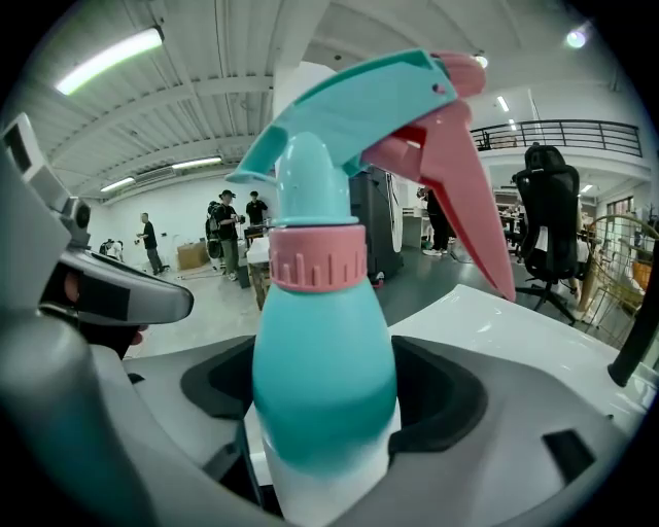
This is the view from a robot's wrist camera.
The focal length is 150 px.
checking depth order, the point at [415, 253] or the point at [188, 234] nearer the camera?
Answer:
Should be the point at [415, 253].
depth of the point at [448, 281]
Roughly is fine.
Answer:
About 1.3 m from the camera.
Checking: how far is the point at [465, 306] from the point at [188, 234]? Roughly is fine.
Answer:
Roughly 5.5 m in a straight line.
